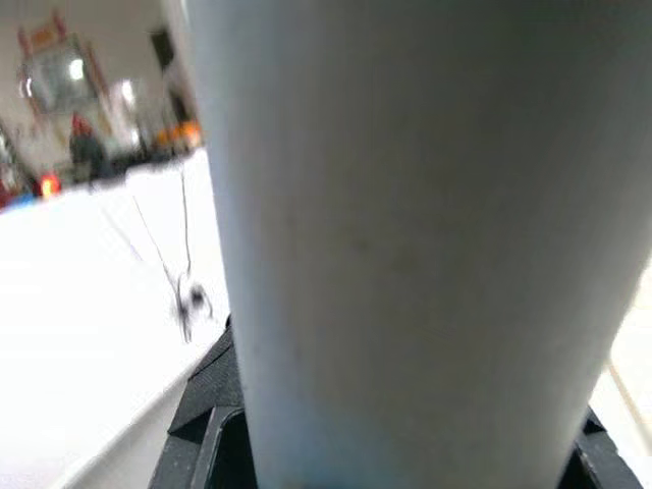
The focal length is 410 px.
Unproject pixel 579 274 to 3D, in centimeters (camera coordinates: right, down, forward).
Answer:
(2.7, 0.4, 4.4)

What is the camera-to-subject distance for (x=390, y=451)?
0.056 metres

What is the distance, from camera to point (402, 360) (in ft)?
0.155

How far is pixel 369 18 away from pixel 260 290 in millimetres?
32

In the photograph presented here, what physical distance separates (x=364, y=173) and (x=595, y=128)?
0.021 meters

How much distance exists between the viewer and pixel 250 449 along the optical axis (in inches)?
2.63

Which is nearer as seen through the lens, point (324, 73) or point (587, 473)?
point (324, 73)

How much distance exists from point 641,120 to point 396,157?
0.023 metres

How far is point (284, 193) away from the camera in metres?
0.044

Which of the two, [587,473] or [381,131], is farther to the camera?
[587,473]

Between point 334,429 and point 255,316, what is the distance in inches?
0.74

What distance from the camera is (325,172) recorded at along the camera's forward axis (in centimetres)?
4.1

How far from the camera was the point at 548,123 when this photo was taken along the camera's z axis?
3.6cm

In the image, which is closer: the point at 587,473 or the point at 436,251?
the point at 436,251

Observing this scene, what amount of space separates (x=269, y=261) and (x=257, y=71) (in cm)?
2.1

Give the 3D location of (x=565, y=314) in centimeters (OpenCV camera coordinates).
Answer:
(2.7, 0.8, 4.6)

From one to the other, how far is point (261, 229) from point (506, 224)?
0.086ft

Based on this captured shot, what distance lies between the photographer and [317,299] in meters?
0.047

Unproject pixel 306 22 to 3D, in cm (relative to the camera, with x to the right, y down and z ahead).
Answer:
(-0.2, -1.9, 3.6)

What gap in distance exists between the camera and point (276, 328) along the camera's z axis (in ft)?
0.171

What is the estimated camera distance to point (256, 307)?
0.053 metres
